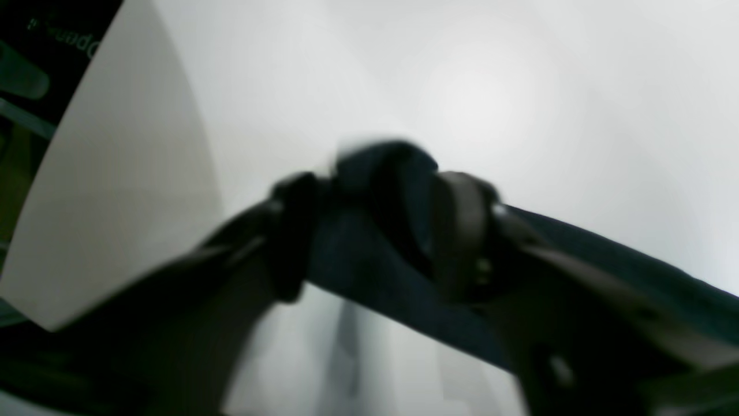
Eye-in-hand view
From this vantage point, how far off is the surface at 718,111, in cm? Estimated at 17.8 centimetres.
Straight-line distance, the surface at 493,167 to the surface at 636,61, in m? Around 0.106 metres, point to point.
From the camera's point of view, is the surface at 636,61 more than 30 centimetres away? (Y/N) N
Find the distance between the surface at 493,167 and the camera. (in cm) Depth: 17.3 centimetres.
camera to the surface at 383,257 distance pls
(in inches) That's 6.2 inches.
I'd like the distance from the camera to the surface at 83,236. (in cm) Depth: 16.7 centimetres.
